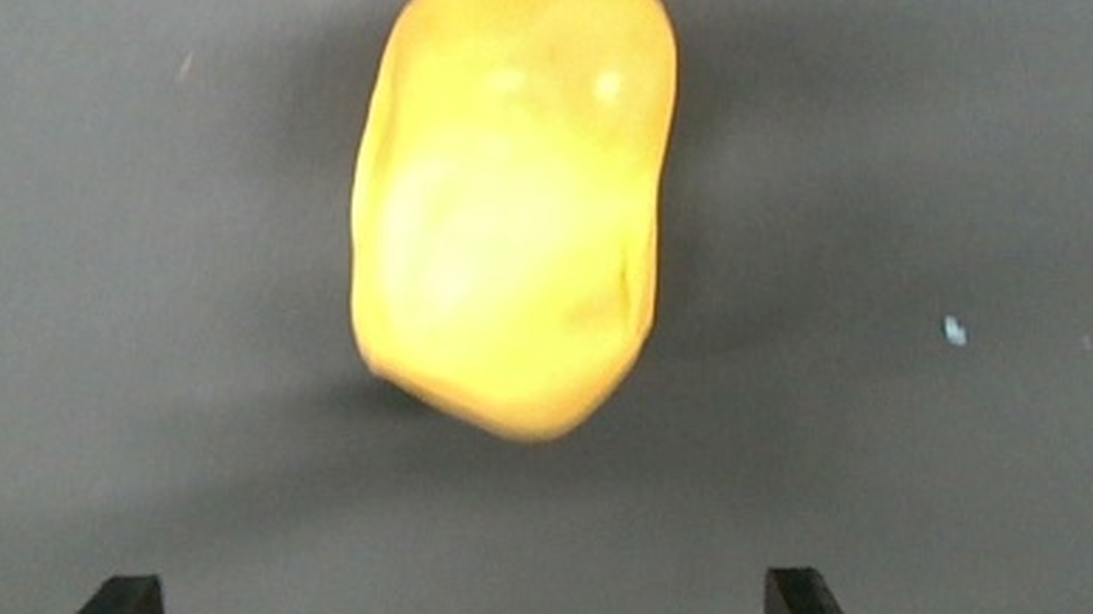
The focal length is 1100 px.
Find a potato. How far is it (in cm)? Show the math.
Location: (511, 187)
Edges: (356, 171), (656, 202)
Size in pixels = √((656 - 356)² + (202 - 171)²) = 302 px
Physical size ≈ 5.4 cm
Distance from the camera = focal length · physical size / size in pixels = 1100 · 5.4 / 302 = 19.7 cm
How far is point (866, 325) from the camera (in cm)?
25.2
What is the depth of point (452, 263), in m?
0.188
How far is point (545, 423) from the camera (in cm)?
20.3
